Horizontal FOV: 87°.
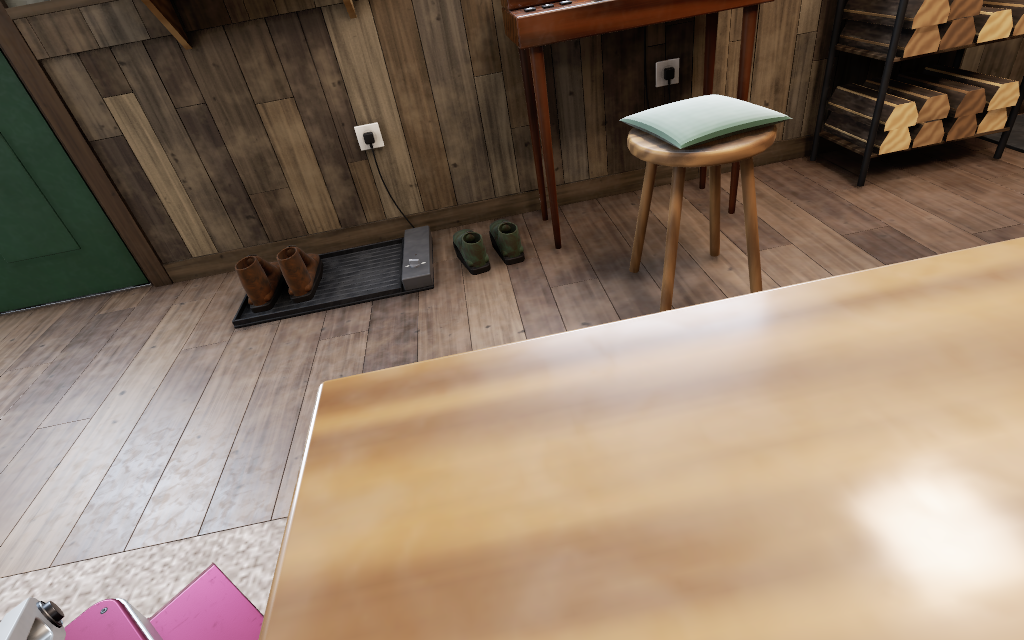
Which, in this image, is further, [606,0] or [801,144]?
[801,144]

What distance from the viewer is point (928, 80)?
185.1 cm

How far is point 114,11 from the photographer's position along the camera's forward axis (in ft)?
5.214

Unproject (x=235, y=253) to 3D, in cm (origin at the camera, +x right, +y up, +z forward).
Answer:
(-106.4, 25.6, 206.2)

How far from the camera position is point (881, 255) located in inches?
60.41

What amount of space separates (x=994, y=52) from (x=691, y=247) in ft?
4.947

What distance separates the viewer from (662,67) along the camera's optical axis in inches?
74.36

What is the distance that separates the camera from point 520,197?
82.42 inches

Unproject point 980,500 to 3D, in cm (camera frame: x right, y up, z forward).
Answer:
(12.8, -4.9, 14.7)

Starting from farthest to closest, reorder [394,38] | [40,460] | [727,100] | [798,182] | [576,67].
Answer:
[798,182] → [576,67] → [394,38] → [40,460] → [727,100]

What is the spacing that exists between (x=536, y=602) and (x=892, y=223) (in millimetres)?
1957

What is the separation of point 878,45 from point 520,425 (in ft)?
6.911

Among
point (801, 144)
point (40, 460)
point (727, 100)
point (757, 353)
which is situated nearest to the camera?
point (757, 353)

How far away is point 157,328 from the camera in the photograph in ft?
5.987

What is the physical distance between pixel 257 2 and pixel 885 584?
200.7 cm

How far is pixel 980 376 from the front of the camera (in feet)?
0.594

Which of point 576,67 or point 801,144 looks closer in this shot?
point 576,67

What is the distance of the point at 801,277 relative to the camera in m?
1.507

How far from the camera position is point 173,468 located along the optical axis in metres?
1.269

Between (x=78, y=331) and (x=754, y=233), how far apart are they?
2.222 meters

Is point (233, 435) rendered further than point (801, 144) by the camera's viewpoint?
No

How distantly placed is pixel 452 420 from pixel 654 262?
1.574 meters

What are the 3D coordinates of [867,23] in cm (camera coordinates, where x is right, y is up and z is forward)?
(116.0, 96.8, 175.0)
